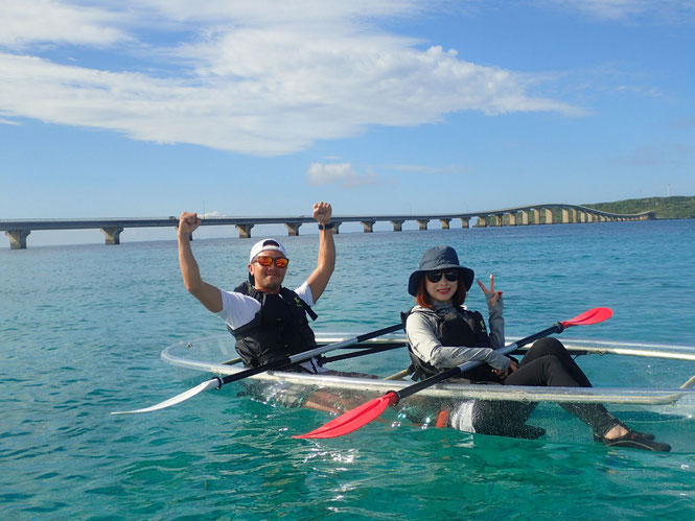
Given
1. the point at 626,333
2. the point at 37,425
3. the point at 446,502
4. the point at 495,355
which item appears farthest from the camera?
the point at 626,333

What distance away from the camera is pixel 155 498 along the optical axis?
4.34 meters

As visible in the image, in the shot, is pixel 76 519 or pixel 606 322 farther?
pixel 606 322

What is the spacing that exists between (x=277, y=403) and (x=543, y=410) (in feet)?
8.75

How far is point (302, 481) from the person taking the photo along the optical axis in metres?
4.50

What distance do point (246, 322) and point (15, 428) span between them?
2.82m

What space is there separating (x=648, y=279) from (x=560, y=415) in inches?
700

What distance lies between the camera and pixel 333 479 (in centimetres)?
448

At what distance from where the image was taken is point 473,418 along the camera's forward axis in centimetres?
474

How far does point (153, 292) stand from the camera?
23.1 meters

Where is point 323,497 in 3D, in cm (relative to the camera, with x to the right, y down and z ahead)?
(-17, 169, 420)

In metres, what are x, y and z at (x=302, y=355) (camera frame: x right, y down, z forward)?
(-0.45, 0.95, 5.86)

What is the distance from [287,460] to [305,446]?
1.07ft

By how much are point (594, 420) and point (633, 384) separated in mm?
2265

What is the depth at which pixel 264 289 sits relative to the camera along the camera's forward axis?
5.98 meters

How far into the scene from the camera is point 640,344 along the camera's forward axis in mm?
6449

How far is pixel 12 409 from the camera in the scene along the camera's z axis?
694cm

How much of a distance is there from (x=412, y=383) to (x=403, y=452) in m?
0.62

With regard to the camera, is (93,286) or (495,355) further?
(93,286)

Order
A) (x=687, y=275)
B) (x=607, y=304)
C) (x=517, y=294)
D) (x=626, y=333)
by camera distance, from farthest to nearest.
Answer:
(x=687, y=275) > (x=517, y=294) > (x=607, y=304) > (x=626, y=333)

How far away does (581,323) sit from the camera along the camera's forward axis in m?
7.24

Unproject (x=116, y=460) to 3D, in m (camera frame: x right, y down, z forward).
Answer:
(-2.02, 1.76, 5.15)
